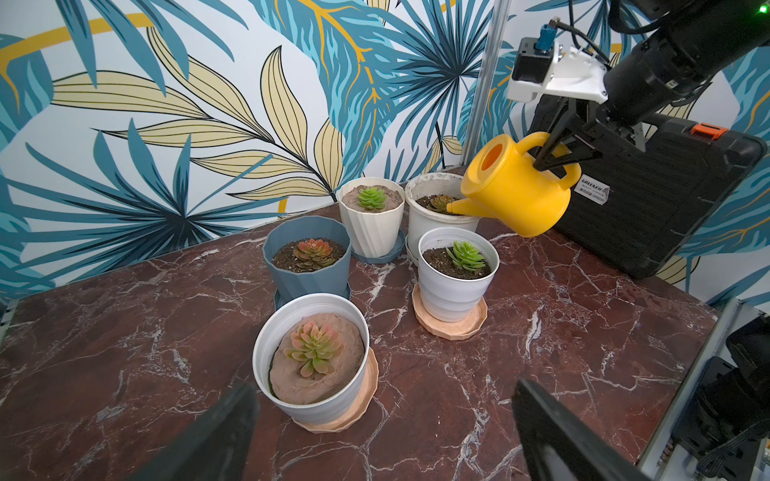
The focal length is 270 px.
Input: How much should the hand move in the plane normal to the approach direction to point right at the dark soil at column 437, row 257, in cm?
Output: Aligning the claw with the dark soil at column 437, row 257 in the tool frame takes 9.3 centimeters right and 15.4 centimeters down.
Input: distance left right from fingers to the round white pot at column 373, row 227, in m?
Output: Should be 0.022 meters left.
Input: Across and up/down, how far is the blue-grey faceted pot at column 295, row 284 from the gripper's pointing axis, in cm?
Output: The alignment correction needed for the blue-grey faceted pot at column 295, row 284 in the end effector's frame is 12.9 centimeters left and 14.3 centimeters down.
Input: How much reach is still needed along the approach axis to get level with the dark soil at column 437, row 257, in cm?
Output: Roughly 34.8 centimeters.
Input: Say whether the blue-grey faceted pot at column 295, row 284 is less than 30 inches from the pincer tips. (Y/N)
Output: Y
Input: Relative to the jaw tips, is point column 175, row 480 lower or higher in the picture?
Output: In the picture, point column 175, row 480 appears lower than the jaw tips.
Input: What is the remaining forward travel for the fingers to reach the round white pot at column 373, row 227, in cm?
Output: Approx. 40.7 centimeters.
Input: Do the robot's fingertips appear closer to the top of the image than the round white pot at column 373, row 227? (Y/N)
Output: N.
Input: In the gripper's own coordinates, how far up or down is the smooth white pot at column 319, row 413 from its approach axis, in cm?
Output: For the arm to point straight at the smooth white pot at column 319, row 413, its up/down shift in the gripper's frame is 19.4 centimeters down.
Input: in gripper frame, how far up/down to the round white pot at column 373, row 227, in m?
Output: The up/down offset of the round white pot at column 373, row 227 from the tool axis, in the gripper's own frame, is 0.127 meters down.
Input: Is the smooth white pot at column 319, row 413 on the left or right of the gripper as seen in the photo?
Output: The answer is left.
